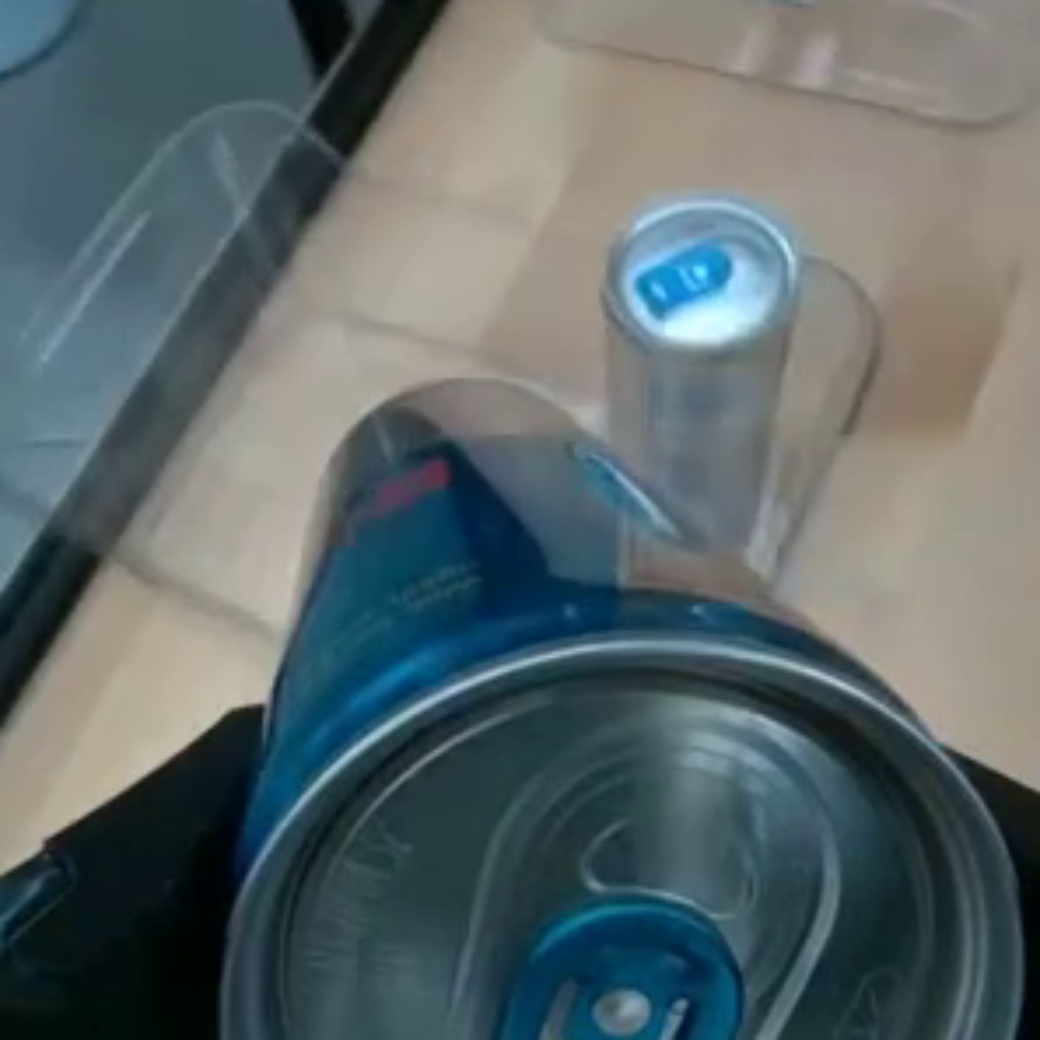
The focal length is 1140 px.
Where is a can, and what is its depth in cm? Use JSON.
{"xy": [628, 929], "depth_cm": 8.1}
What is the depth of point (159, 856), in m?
0.07
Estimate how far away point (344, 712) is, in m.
0.08
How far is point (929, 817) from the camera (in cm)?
7.8
